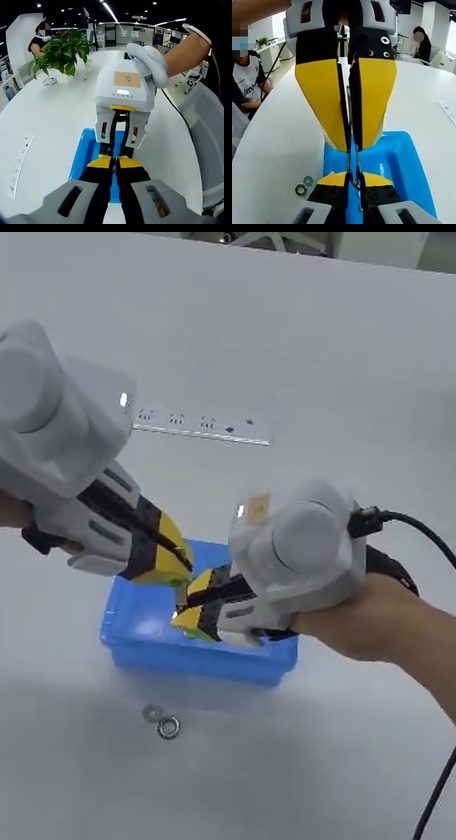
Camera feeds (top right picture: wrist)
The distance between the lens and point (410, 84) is 398 mm.
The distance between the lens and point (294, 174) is 164 mm.
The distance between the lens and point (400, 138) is 164 mm.
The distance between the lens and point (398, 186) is 140 mm.
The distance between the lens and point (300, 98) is 330 mm.
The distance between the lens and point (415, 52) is 1650 mm.
